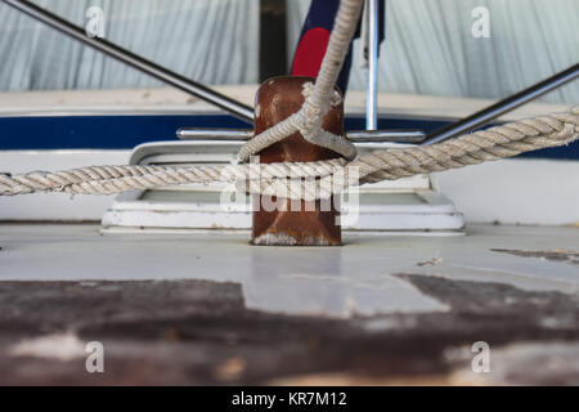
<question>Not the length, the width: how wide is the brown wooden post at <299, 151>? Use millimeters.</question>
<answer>86 mm.</answer>
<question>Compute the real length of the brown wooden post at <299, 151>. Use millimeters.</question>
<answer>184 mm.</answer>
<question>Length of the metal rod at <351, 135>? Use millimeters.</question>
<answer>289 mm.</answer>
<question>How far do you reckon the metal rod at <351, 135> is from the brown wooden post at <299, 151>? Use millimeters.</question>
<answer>127 mm.</answer>
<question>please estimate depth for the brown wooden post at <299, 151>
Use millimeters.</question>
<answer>1007 mm.</answer>
